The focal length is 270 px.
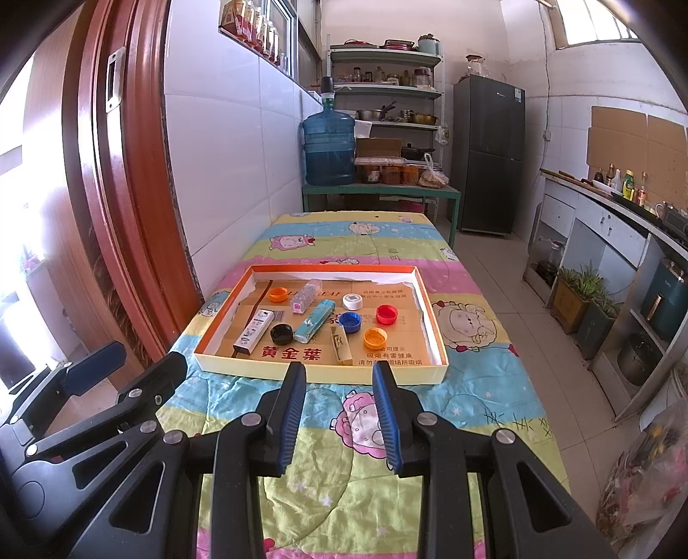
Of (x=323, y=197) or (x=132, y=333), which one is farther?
(x=323, y=197)

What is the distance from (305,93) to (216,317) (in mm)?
1381

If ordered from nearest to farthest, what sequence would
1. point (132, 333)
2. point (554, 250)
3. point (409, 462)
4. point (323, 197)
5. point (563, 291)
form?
point (409, 462)
point (132, 333)
point (563, 291)
point (554, 250)
point (323, 197)

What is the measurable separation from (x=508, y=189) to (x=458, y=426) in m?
2.44

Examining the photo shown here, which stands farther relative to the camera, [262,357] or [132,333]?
[132,333]

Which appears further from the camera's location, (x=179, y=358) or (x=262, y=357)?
(x=262, y=357)

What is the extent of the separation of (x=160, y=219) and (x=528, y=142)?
8.988 ft

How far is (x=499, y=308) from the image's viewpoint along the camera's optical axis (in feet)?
4.13

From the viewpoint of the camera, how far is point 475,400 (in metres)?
0.26

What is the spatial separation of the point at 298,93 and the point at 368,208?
1.14m

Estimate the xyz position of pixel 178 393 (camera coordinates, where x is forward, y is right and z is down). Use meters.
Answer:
(0.268, -0.203, 0.115)

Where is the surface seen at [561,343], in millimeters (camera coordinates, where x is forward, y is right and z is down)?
(987, 1122, 220)

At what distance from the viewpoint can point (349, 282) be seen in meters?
0.47

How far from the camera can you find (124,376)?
550mm

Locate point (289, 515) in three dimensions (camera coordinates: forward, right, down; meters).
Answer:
(0.166, -0.045, 0.183)

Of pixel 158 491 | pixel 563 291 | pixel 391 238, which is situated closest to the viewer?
pixel 158 491

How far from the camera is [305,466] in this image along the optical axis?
0.684 ft

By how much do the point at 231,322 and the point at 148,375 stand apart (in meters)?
0.29

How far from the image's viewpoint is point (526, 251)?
189.1 cm

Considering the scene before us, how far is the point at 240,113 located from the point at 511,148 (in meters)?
2.24

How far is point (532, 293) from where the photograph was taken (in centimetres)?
136.2

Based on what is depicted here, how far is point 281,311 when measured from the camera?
39.4cm

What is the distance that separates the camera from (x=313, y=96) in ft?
4.32
